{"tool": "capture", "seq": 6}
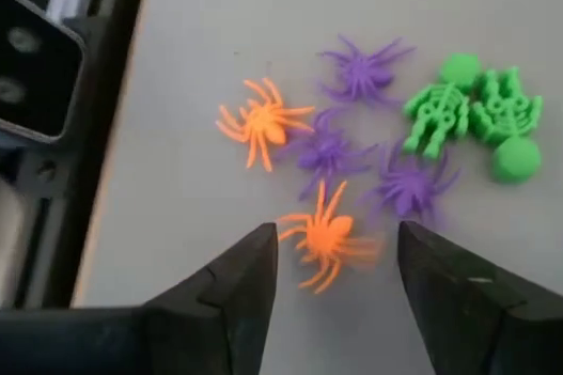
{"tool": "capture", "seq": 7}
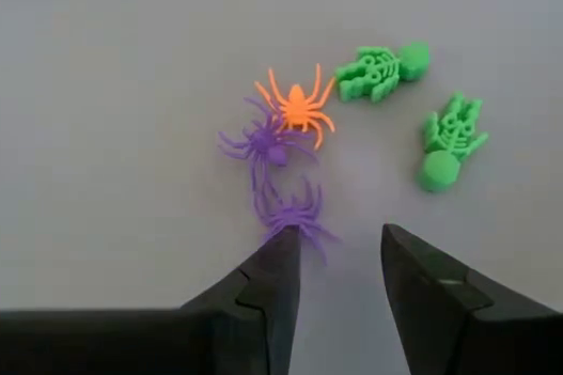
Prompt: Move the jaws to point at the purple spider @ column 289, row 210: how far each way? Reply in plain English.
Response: The offset is 0.018 m left and 0.004 m up.

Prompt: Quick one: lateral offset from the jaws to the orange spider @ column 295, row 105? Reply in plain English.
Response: Approximately 0.016 m left.

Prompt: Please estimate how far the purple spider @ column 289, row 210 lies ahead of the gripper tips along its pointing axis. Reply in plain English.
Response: That'd be 0.014 m.

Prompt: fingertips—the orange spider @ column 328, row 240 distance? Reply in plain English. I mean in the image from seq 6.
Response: 0.008 m.

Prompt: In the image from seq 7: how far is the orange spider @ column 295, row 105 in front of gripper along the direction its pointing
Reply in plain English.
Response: 0.034 m forward.

